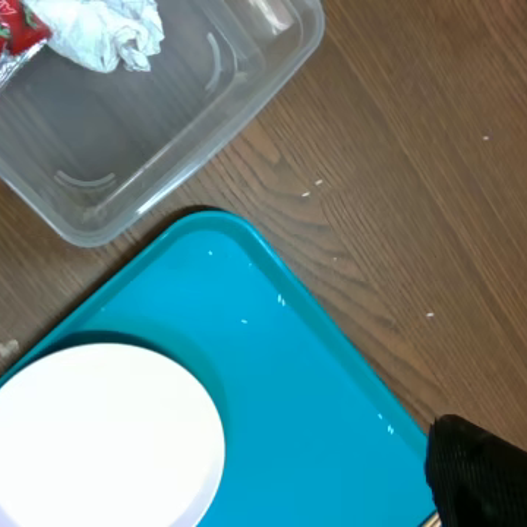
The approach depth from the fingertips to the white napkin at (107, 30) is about 23.9 centimetres.
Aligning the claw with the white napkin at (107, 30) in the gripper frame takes 5.6 centimetres to the left and 7.4 centimetres up.
